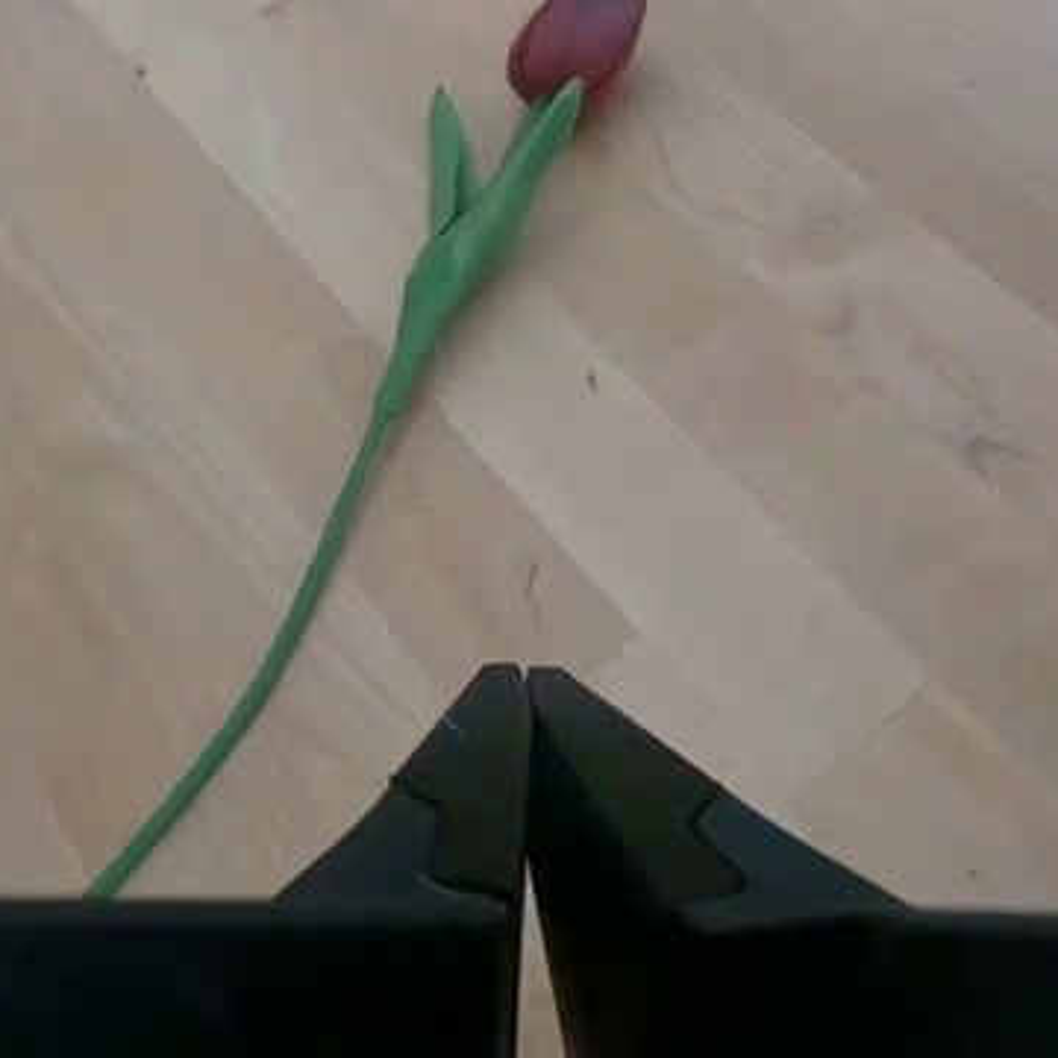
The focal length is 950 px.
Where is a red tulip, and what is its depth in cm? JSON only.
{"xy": [574, 42], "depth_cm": 27.0}
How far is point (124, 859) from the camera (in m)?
0.227
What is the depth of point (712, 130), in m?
0.286
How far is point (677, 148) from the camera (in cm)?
28.4
